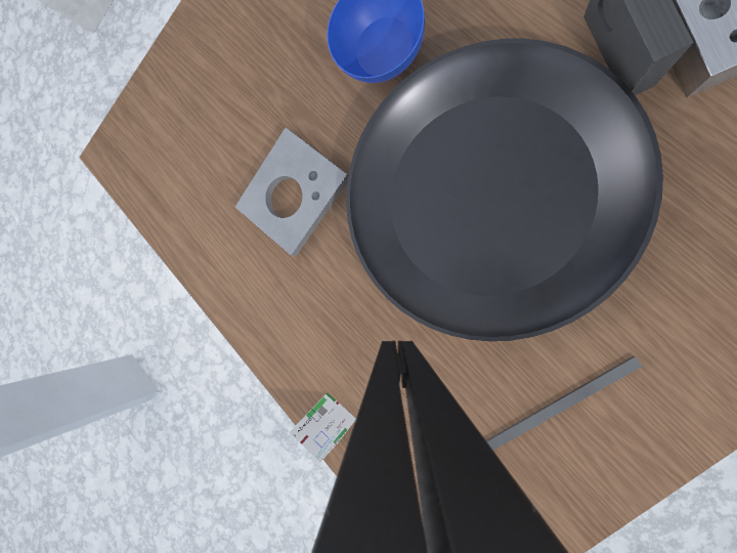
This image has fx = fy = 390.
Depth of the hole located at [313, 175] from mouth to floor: 0.2 in
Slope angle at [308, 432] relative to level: 53°
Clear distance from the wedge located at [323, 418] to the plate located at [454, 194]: 5.2 in
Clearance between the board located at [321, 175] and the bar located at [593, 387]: 10.6 in
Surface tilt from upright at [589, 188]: 90°
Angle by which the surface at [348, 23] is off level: 59°
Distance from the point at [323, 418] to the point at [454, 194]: 10.4 in
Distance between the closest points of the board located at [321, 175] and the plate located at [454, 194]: 0.7 in
